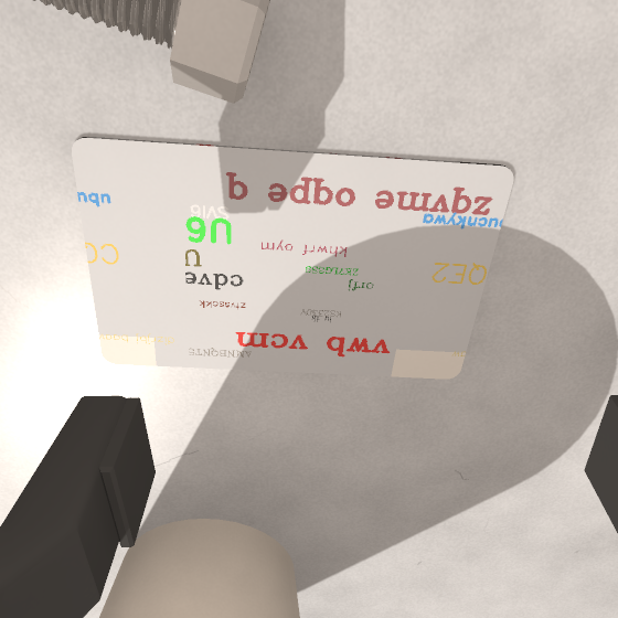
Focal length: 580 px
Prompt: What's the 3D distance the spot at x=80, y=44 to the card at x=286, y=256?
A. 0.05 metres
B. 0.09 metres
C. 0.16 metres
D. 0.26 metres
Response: A. 0.05 metres

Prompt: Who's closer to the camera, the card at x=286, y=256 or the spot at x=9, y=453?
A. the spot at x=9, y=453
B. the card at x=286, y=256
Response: B. the card at x=286, y=256

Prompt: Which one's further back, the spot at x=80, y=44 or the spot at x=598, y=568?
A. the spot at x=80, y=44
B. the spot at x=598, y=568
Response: B. the spot at x=598, y=568

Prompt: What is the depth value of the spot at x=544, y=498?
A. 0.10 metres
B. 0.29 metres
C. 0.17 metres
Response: C. 0.17 metres

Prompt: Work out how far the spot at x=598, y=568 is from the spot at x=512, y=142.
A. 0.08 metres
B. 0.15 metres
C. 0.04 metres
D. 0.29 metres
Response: B. 0.15 metres

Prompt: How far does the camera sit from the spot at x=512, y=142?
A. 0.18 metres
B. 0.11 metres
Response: B. 0.11 metres

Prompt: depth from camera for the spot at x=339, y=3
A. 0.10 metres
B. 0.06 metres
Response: A. 0.10 metres

